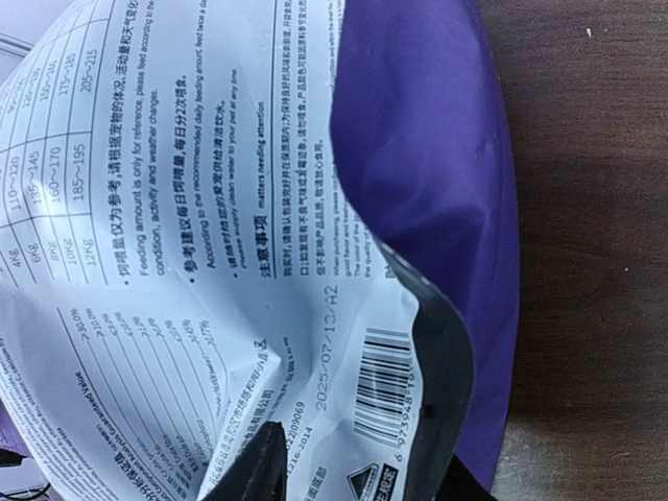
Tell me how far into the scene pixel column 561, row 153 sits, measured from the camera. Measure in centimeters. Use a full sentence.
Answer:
The camera is separated from pixel column 561, row 153 by 11.8 cm.
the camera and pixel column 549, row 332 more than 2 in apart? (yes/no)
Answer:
Yes
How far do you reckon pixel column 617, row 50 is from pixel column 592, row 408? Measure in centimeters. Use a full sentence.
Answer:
The distance from pixel column 617, row 50 to pixel column 592, row 408 is 15.0 cm.
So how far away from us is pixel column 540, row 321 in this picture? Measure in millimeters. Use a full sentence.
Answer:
Pixel column 540, row 321 is at a depth of 118 mm.
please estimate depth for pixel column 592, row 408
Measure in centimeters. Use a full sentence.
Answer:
The camera sees pixel column 592, row 408 at a depth of 10.3 cm.
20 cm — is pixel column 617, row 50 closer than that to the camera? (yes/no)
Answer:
Yes
